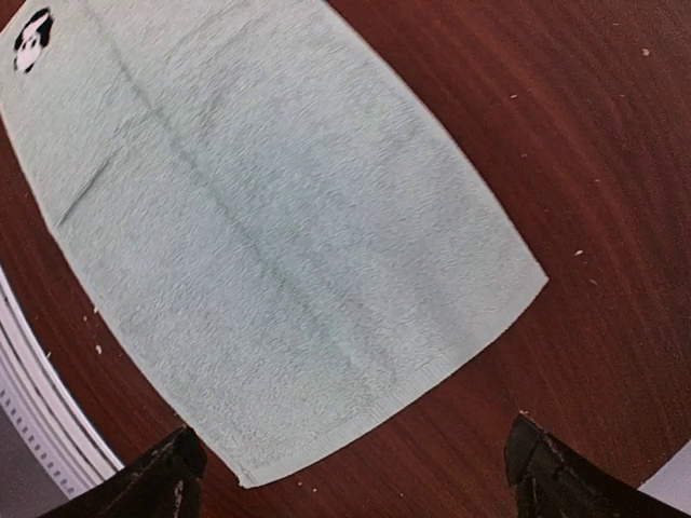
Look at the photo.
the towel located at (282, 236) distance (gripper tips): 14 cm
